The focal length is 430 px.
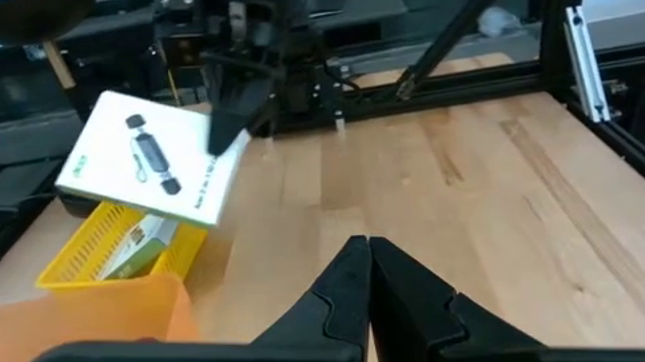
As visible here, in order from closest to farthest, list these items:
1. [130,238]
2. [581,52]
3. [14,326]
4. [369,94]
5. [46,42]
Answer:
[14,326] < [130,238] < [46,42] < [581,52] < [369,94]

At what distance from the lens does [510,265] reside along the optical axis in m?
0.365

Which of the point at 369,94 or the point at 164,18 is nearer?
the point at 164,18

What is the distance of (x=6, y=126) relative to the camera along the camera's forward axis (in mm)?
3443

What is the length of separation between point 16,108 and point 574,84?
3.877 metres

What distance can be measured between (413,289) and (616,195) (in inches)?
16.87

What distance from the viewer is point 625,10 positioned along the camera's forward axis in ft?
9.747

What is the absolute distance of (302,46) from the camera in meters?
0.558

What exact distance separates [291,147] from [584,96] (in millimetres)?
383

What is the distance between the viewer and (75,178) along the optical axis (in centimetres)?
31.8

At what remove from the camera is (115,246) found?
1.487 ft

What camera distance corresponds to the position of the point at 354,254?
9.4cm

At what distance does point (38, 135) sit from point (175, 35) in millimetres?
3508

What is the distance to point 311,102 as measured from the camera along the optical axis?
24.85 inches

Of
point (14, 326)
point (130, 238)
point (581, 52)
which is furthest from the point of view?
point (581, 52)

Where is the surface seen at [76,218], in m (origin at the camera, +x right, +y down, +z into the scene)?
(-0.316, 0.048, 0.551)

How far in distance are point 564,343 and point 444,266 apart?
108 millimetres

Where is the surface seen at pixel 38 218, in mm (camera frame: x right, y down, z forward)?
(-376, 49, 566)

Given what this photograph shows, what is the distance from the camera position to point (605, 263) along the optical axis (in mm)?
348

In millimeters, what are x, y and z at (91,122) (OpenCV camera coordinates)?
(-181, -46, 338)

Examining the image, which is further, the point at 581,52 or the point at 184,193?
the point at 581,52

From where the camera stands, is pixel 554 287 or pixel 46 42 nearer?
pixel 554 287

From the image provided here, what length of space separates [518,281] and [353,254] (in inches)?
11.95
